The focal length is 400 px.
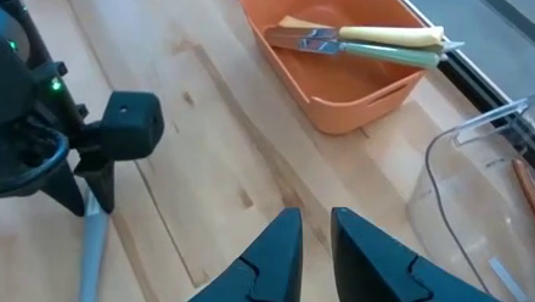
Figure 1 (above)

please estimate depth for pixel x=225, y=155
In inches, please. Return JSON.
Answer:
{"estimate_in": 17.0}
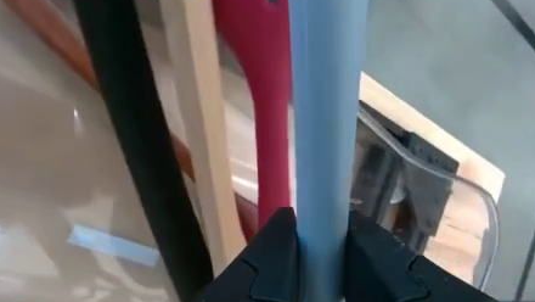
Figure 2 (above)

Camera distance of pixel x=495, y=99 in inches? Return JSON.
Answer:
{"estimate_in": 71.3}
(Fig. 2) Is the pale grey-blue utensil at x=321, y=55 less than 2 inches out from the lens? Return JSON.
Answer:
{"estimate": false}
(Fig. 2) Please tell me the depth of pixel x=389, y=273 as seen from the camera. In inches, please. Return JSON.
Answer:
{"estimate_in": 2.7}
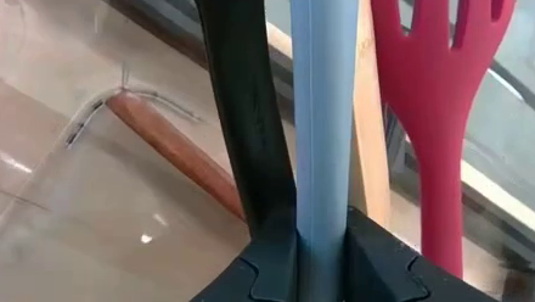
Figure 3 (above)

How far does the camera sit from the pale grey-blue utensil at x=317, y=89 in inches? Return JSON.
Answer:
{"estimate_in": 3.1}
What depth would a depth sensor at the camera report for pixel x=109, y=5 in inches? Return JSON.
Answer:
{"estimate_in": 6.3}
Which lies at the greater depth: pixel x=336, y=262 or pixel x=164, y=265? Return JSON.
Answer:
{"estimate": "pixel x=164, y=265"}
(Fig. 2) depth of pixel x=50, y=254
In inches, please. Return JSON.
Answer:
{"estimate_in": 7.4}
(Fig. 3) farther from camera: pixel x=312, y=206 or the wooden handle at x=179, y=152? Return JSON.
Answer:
{"estimate": "wooden handle at x=179, y=152"}
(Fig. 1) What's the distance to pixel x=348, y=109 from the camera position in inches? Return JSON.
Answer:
{"estimate_in": 14.4}
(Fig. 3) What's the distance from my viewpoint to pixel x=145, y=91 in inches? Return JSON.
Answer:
{"estimate_in": 6.3}
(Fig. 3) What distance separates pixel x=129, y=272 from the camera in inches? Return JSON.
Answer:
{"estimate_in": 5.8}
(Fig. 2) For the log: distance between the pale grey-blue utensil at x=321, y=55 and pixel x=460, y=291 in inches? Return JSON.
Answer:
{"estimate_in": 1.8}
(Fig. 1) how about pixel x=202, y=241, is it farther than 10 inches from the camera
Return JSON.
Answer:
{"estimate": true}
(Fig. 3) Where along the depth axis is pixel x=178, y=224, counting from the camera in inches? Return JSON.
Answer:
{"estimate_in": 6.2}
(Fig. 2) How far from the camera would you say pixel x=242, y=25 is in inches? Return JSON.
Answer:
{"estimate_in": 5.2}
